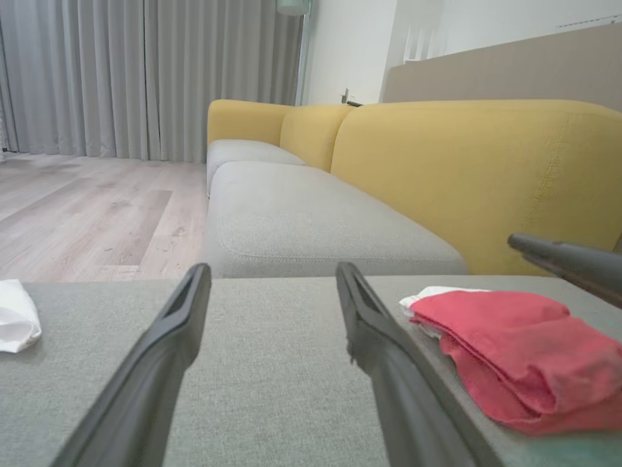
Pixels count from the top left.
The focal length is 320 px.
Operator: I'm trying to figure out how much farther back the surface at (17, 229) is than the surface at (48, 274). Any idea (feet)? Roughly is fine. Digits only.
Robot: 1
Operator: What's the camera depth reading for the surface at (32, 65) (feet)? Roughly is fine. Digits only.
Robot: 9
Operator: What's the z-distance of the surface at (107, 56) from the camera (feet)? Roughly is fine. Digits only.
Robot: 10
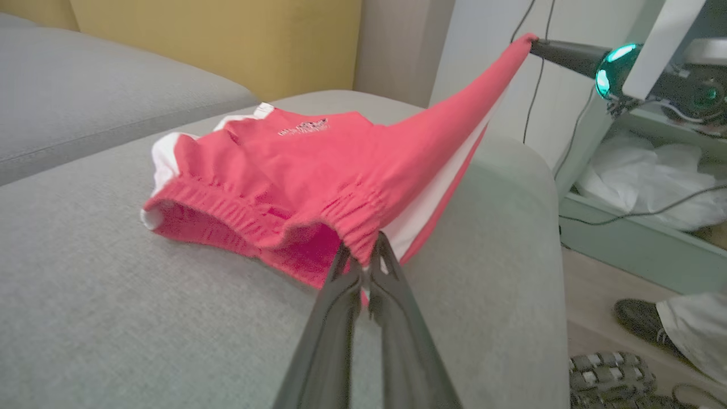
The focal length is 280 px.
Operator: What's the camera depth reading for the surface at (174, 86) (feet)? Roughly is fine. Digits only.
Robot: 2
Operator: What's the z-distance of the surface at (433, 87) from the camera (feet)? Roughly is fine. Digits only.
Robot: 3
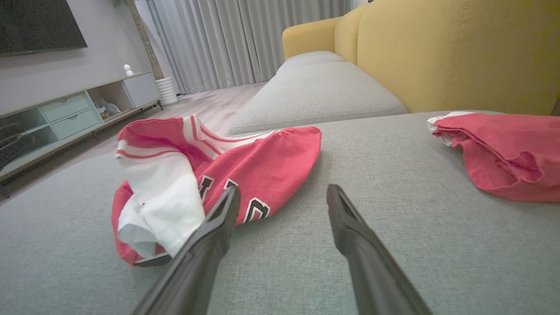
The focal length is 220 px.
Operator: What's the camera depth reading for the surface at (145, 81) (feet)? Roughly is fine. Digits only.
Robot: 9
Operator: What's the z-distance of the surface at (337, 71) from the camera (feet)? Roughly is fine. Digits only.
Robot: 3
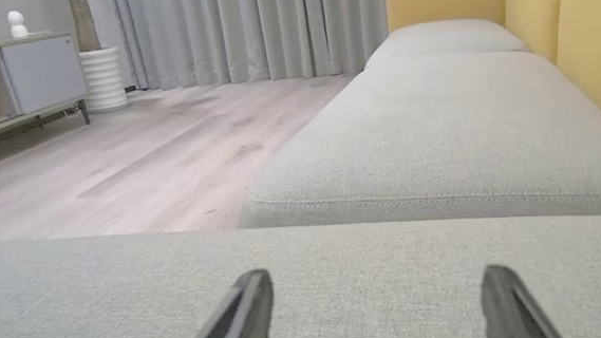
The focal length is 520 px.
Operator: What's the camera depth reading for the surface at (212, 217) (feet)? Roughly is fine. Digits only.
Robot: 5
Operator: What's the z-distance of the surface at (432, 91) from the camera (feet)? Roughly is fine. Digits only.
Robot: 3
